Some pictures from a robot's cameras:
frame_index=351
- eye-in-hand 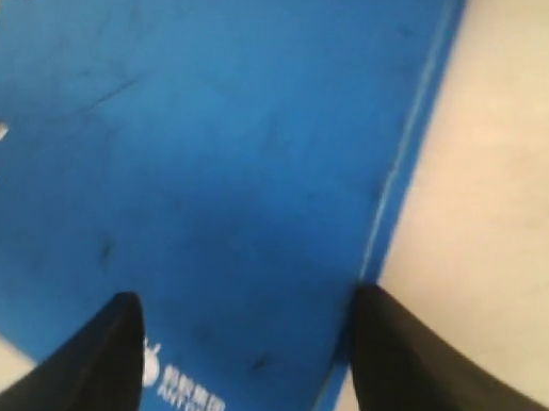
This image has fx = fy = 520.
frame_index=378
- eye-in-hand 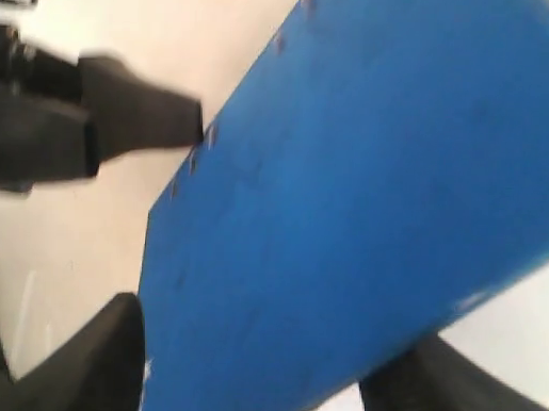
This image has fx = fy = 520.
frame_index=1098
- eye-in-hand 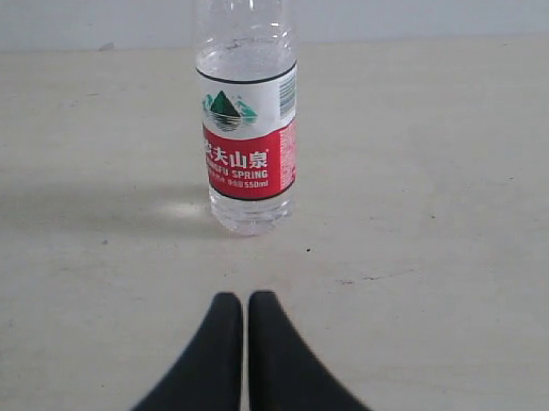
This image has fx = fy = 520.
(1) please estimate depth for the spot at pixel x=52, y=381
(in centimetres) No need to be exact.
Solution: Roughly 30 cm from the viewpoint.
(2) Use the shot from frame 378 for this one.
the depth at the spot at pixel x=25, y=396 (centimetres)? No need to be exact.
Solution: Depth: 8 cm.
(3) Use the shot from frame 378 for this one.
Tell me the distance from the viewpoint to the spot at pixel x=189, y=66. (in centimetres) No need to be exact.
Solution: That's 31 cm.
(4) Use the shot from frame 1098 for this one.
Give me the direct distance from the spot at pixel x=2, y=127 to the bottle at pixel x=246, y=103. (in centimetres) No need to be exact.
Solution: Around 32 cm, point to point.
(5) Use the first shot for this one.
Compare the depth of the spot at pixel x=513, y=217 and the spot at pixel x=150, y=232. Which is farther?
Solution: The spot at pixel x=150, y=232 lies farther out.
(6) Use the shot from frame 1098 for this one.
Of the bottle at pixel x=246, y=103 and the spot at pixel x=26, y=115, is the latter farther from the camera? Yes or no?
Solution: yes
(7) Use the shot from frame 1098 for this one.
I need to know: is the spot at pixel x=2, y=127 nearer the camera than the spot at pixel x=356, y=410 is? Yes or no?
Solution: no
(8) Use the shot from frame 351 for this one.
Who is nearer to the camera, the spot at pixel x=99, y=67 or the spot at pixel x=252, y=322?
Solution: The spot at pixel x=252, y=322 sits closer.
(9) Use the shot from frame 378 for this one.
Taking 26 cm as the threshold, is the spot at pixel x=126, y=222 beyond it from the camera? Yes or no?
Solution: yes
